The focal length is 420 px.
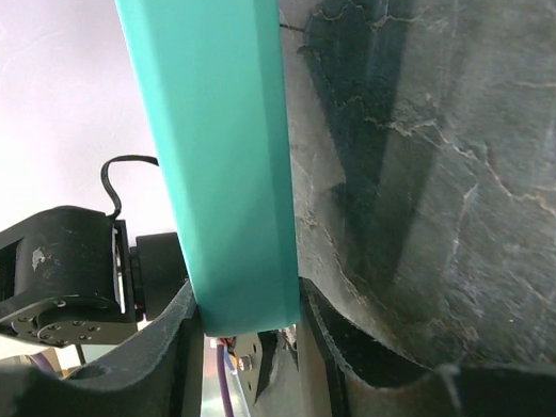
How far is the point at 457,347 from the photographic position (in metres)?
0.098

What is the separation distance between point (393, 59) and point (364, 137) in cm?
2.4

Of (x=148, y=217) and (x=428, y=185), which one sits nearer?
(x=428, y=185)

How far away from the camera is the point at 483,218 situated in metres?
0.087

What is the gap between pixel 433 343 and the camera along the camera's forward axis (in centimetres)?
10.5

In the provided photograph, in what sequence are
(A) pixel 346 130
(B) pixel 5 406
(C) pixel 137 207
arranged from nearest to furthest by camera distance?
(B) pixel 5 406
(A) pixel 346 130
(C) pixel 137 207

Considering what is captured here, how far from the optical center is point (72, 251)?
248mm

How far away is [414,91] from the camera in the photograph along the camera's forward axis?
10.3 cm

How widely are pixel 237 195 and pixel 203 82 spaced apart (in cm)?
2.7

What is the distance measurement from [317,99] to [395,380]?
0.112 metres

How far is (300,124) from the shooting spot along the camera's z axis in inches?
6.73

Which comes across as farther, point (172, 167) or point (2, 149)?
point (2, 149)

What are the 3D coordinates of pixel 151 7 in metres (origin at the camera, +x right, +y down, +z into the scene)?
(-0.023, -0.037, 0.076)

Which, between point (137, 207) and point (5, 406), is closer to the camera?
point (5, 406)

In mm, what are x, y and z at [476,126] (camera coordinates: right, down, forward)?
(40, -17, 87)

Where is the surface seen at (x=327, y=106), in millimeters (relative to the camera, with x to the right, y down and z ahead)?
(17, -36, 148)

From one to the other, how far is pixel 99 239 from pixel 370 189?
0.658 feet

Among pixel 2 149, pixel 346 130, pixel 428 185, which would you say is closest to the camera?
pixel 428 185

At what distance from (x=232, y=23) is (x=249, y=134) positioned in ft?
0.073

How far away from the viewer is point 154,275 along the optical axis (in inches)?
10.75

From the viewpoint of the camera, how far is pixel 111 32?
1.586ft

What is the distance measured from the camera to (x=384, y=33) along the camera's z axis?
0.370 ft
